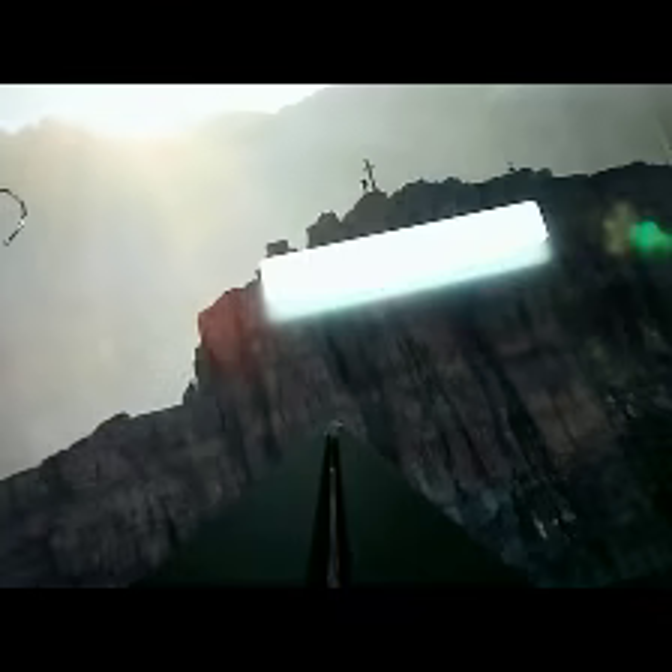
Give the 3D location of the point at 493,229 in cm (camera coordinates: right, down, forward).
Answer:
(14.3, -9.4, 57.4)

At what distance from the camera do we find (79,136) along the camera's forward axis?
0.60 metres

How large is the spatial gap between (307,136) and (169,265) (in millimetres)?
167

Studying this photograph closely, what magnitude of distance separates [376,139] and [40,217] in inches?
11.39

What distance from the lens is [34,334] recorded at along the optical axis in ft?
1.81

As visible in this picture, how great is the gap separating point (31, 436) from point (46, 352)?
0.213 ft

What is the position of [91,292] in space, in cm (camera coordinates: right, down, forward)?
(-17.4, -4.3, 56.5)

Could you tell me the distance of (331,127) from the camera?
627 mm

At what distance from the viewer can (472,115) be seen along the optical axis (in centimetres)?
63.8

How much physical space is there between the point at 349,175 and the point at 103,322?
0.24 metres

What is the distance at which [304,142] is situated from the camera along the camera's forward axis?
62.1cm

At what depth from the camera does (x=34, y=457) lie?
523mm

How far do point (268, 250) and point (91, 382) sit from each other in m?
0.17

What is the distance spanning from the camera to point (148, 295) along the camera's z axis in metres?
0.57

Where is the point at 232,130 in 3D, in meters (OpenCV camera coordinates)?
(-0.070, -0.186, 0.618)

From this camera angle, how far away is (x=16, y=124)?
1.974 feet

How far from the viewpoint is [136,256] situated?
22.75 inches

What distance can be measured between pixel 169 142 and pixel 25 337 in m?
0.20
